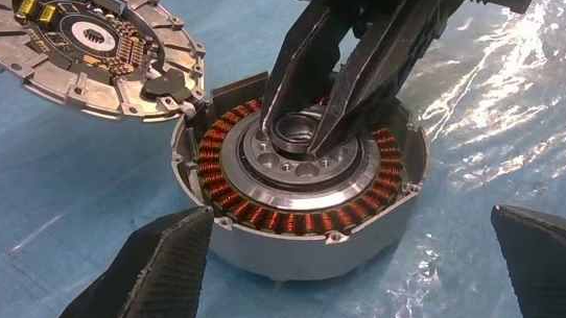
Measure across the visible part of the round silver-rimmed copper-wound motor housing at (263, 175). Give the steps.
Real size ≈ 8.5 cm
Endpoints: (172, 158), (413, 204)
Size in the image = √((413 - 172)² + (204 - 158)²) = 245 px
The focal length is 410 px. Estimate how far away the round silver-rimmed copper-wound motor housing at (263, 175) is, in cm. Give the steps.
Distance = focal length × real size / size in the image = 410 × 8.5 / 245 = 14.2 cm
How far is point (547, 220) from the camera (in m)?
0.084
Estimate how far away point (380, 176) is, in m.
0.150
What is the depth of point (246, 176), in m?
0.144
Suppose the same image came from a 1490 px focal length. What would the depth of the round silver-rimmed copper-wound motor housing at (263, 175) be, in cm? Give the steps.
Distance = focal length × real size / size in the image = 1490 × 8.5 / 245 = 51.7 cm
